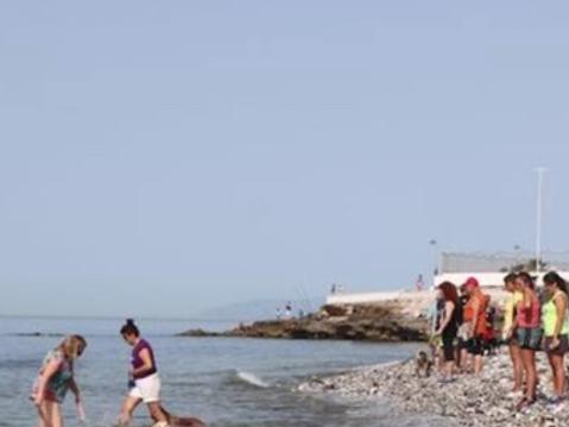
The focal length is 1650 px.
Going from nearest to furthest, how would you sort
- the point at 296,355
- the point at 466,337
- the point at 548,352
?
1. the point at 548,352
2. the point at 466,337
3. the point at 296,355

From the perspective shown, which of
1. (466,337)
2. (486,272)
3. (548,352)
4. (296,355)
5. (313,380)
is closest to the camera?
(548,352)

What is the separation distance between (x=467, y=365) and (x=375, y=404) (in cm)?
622

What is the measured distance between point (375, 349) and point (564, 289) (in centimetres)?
4912

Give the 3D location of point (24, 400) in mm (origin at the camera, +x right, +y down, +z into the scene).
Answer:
(-5581, 4020, 36005)

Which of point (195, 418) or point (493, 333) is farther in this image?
point (493, 333)

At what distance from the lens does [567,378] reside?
24835mm

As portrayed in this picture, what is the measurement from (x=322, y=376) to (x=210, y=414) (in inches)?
579

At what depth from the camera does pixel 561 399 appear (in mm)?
24049

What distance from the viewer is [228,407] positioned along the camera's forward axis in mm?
31881

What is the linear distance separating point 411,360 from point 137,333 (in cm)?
2214

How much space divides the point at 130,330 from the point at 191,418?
5.43m

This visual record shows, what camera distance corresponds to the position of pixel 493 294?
71.4 meters

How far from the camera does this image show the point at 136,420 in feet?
91.6

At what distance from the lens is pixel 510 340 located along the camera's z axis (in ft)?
83.6

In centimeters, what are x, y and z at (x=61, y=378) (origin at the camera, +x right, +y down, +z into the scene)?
(-285, 211, 2136)

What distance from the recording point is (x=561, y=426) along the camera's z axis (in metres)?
21.0

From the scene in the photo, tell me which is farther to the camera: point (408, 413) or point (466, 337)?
point (466, 337)

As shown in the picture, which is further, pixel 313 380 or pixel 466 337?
pixel 313 380

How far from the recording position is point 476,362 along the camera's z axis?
32.6 meters

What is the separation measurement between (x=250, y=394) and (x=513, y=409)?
13086 millimetres

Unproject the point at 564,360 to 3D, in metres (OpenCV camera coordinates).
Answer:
(4.66, 2.46, 27.19)

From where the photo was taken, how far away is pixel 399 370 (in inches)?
1548
